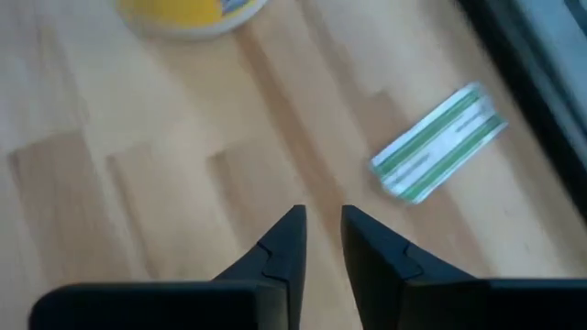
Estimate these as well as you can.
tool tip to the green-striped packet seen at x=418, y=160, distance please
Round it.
Approx. 9cm
